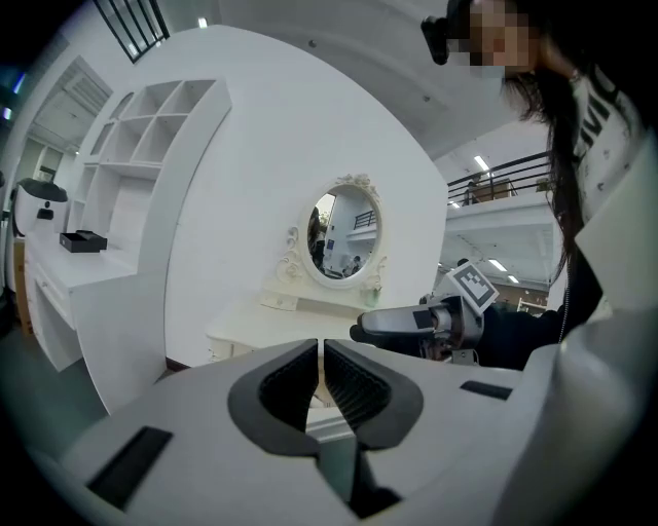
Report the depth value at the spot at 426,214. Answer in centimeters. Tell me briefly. Measured from the camera, the spot at 426,214 is 101.7 centimeters away.
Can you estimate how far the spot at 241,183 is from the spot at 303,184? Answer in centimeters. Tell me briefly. The straight-line distance between the spot at 303,184 and the spot at 241,183 is 34.2 centimeters.
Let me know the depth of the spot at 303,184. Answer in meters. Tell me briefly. The spot at 303,184 has a depth from the camera of 0.789 meters.
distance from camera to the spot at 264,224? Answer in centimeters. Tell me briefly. Seen from the camera, the spot at 264,224 lies at a depth of 76.5 centimeters.
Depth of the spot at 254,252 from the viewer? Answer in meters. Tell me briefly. From the viewpoint of this photo, the spot at 254,252 is 0.765 meters away.
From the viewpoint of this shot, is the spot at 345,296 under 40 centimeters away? Nope
